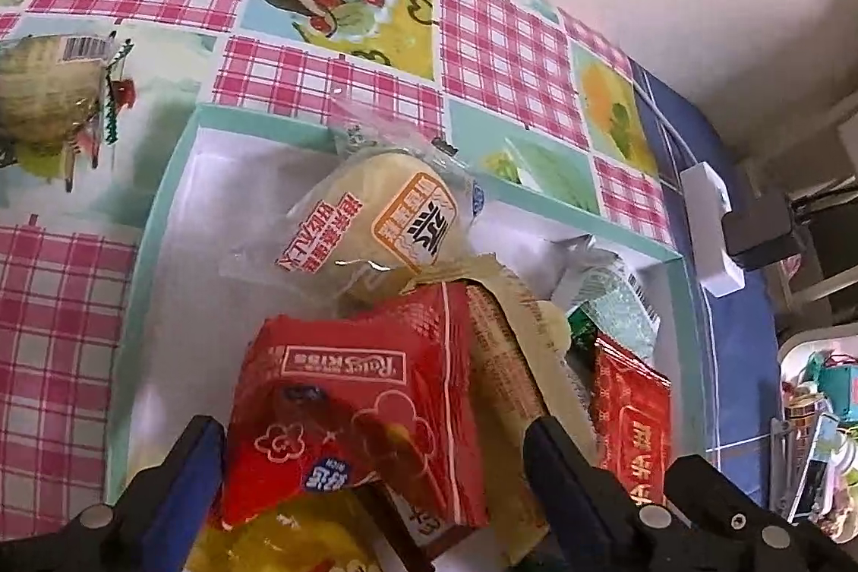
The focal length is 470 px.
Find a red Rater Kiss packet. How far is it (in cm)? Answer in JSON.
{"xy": [337, 403], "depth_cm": 9.8}
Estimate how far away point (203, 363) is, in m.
0.156
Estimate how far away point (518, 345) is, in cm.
13.6
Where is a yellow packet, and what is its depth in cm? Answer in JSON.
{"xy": [299, 564], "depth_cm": 11.0}
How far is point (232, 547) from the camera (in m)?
0.112
